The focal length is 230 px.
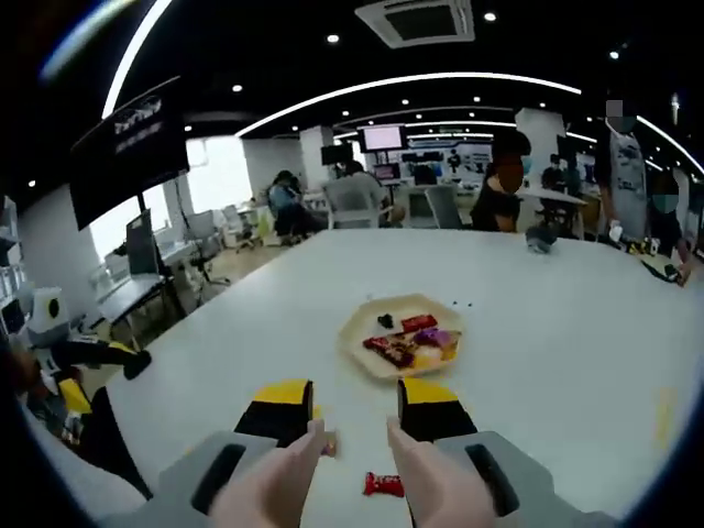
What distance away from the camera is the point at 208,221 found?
242.9 centimetres

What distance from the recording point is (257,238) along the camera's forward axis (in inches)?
163.30

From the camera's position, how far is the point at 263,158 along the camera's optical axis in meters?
5.185

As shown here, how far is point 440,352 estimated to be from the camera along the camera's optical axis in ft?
1.041

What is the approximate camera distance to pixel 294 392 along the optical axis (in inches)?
3.47

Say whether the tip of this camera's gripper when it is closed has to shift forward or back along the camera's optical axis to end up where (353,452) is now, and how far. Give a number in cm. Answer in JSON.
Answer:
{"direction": "forward", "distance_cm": 8.8}

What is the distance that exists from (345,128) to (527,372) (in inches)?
269.37

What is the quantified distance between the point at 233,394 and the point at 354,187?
176.3cm

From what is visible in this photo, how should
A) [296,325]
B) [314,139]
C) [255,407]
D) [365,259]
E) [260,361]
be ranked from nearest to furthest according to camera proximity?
1. [255,407]
2. [260,361]
3. [296,325]
4. [365,259]
5. [314,139]

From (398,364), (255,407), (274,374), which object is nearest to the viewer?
(255,407)

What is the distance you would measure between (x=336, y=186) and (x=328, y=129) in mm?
4817

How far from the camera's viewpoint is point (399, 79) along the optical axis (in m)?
2.679

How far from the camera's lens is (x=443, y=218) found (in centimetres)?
112.5

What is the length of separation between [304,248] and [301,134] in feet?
19.398

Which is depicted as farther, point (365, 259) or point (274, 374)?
point (365, 259)

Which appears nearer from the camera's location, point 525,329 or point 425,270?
point 525,329

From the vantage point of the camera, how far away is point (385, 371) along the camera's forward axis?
1.039ft

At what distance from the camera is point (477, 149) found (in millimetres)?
4660

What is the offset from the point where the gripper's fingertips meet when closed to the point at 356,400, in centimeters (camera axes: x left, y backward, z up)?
(1.0, -16.3, -12.4)

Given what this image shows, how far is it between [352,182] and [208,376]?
1.746m

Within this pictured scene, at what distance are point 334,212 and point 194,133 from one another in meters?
4.326

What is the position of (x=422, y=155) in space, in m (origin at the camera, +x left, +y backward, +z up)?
(-1.673, -5.149, 2.927)

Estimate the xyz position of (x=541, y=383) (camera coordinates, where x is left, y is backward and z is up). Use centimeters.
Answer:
(-27.5, -23.3, -16.4)

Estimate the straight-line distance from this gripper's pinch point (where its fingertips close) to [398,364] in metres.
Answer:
0.221

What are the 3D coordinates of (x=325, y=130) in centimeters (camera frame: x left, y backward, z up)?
(82.6, -534.2, 378.5)

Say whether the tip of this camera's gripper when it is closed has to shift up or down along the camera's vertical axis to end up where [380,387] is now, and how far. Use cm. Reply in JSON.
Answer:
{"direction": "down", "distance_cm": 11.1}

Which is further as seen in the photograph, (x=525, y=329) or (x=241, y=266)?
(x=241, y=266)
